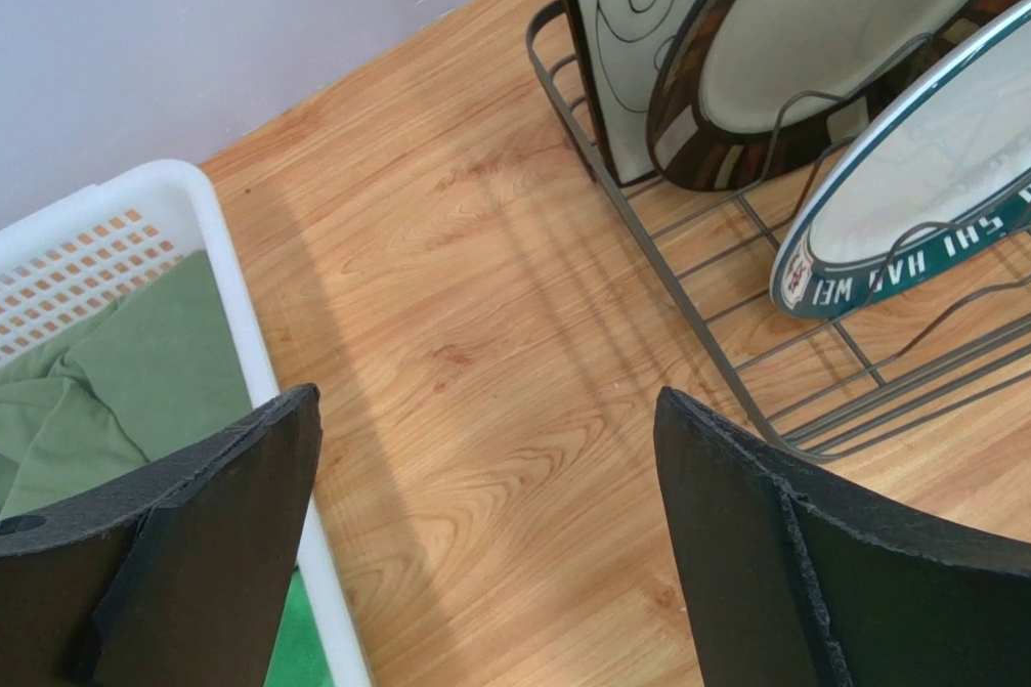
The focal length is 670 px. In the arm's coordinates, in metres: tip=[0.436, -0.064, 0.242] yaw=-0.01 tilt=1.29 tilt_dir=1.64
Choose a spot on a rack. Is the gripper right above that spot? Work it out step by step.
Rack: pixel (883, 383)
Spot straight below the gripper: (590, 524)
Offset right in the picture ≈ 0.152 m
Offset up in the picture ≈ 0.066 m
Picture right, in the arm's axes = (cos(yaw), sin(yaw)) = (cos(-0.01), sin(-0.01)) = (1.000, -0.010)
Picture up, in the arm's axes = (-sin(yaw), cos(yaw)) = (0.010, 1.000)
Move = offset right * picture right + offset up * picture up = 0.152 * (1.000, -0.010) + 0.066 * (0.010, 1.000) = (0.153, 0.064) m
New position = tip + move = (0.436, -0.064) + (0.153, 0.064) = (0.589, 0.000) m
Distance to move = sqrt(0.153^2 + 0.064^2) = 0.166 m
Lined up (within 0.02 m)? 0.166 >= 0.02, so no
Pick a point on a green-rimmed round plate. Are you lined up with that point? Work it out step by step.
Green-rimmed round plate: pixel (1010, 122)
Spot straight below the gripper: (590, 524)
Offset right in the picture ≈ 0.202 m
Offset up in the picture ≈ 0.159 m
Picture right, in the arm's axes = (cos(yaw), sin(yaw)) = (cos(-0.01), sin(-0.01)) = (1.000, -0.010)
Picture up, in the arm's axes = (-sin(yaw), cos(yaw)) = (0.010, 1.000)
Move = offset right * picture right + offset up * picture up = 0.202 * (1.000, -0.010) + 0.159 * (0.010, 1.000) = (0.204, 0.157) m
New position = tip + move = (0.436, -0.064) + (0.204, 0.157) = (0.640, 0.093) m
Distance to move = sqrt(0.204^2 + 0.157^2) = 0.257 m
Lined up (within 0.02 m)? 0.257 >= 0.02, so no
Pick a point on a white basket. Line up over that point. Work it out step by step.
White basket: pixel (9, 291)
Spot straight below the gripper: (590, 524)
Offset right in the picture ≈ -0.319 m
Offset up in the picture ≈ 0.124 m
Picture right, in the arm's axes = (cos(yaw), sin(yaw)) = (cos(-0.01), sin(-0.01)) = (1.000, -0.010)
Picture up, in the arm's axes = (-sin(yaw), cos(yaw)) = (0.010, 1.000)
Move = offset right * picture right + offset up * picture up = -0.319 * (1.000, -0.010) + 0.124 * (0.010, 1.000) = (-0.318, 0.127) m
New position = tip + move = (0.436, -0.064) + (-0.318, 0.127) = (0.118, 0.063) m
Distance to move = sqrt((-0.318)^2 + 0.127^2) = 0.342 m
Lined up before the move (within 0.02 m)? 0.342 >= 0.02, so no
